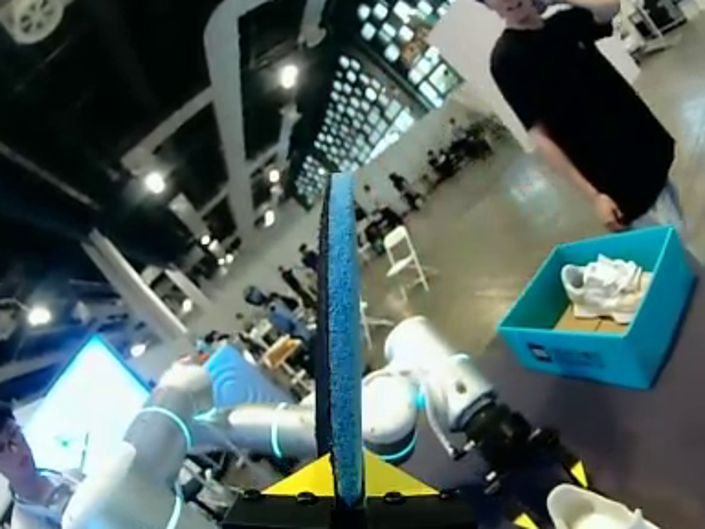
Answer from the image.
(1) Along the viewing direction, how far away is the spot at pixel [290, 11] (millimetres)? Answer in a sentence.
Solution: The camera is separated from the spot at pixel [290, 11] by 5931 mm.
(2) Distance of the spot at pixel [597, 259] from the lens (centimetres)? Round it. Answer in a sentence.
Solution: From the lens, the spot at pixel [597, 259] is about 80 cm away.
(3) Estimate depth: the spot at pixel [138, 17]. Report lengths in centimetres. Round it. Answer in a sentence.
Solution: From the lens, the spot at pixel [138, 17] is about 397 cm away.
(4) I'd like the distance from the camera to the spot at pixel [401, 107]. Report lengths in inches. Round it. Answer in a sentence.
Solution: Looking through the camera, the spot at pixel [401, 107] is about 298 in away.
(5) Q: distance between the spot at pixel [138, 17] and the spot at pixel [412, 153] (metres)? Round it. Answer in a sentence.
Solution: The vector from the spot at pixel [138, 17] to the spot at pixel [412, 153] has a length of 5.79 m.
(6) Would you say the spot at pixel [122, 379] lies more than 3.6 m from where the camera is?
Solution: No.
